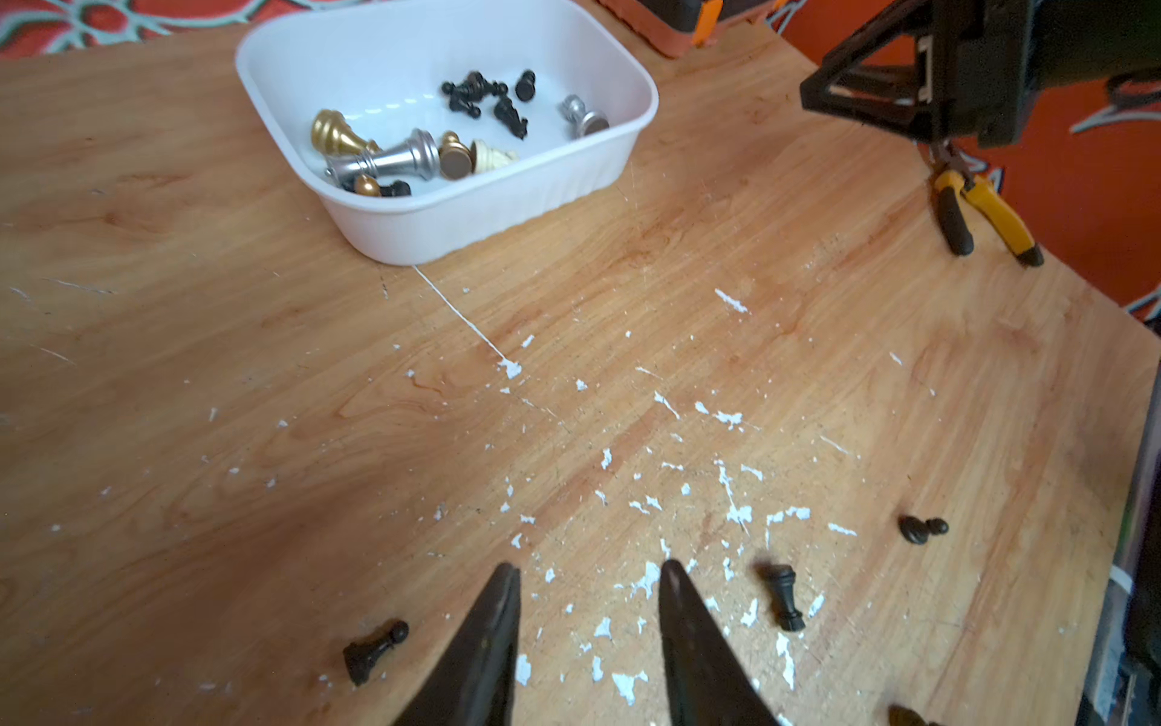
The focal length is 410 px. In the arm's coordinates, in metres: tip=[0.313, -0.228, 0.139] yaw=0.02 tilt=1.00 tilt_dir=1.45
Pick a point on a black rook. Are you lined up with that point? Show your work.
Black rook: at (786, 596)
Spot straight below the gripper: (537, 591)
Error right in the image ≈ 0.130 m
Error up in the image ≈ -0.003 m
Image right, in the arm's axes = (cos(yaw), sin(yaw)) = (cos(0.02), sin(0.02)) = (1.000, 0.020)
Image up, in the arm's axes = (-sin(yaw), cos(yaw)) = (-0.020, 1.000)
Move = error right × image right + error up × image up = 0.130 × (1.000, 0.020) + (-0.003) × (-0.020, 1.000) = (0.130, 0.000) m
Target = tip + move = (0.313, -0.228) + (0.130, 0.000) = (0.443, -0.228) m
Length of the move = √(0.130² + 0.000²) = 0.130 m
Lined up (within 0.02 m)? 0.130 ≥ 0.02, so no
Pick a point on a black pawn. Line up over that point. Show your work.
Black pawn: at (374, 651)
Spot straight below the gripper: (537, 591)
Error right in the image ≈ -0.067 m
Error up in the image ≈ -0.021 m
Image right, in the arm's axes = (cos(yaw), sin(yaw)) = (cos(0.02), sin(0.02)) = (1.000, 0.020)
Image up, in the arm's axes = (-sin(yaw), cos(yaw)) = (-0.020, 1.000)
Move = error right × image right + error up × image up = -0.067 × (1.000, 0.020) + (-0.021) × (-0.020, 1.000) = (-0.067, -0.022) m
Target = tip + move = (0.313, -0.228) + (-0.067, -0.022) = (0.246, -0.250) m
Length of the move = √((-0.067)² + (-0.022)²) = 0.071 m
Lined up already (within 0.02 m)? 0.071 ≥ 0.02, so no
